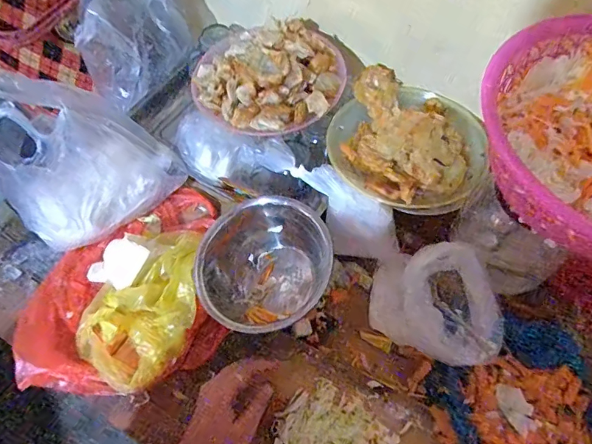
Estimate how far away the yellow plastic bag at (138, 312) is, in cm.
56.6
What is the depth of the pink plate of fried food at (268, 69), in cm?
60.1
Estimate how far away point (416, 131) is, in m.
0.562
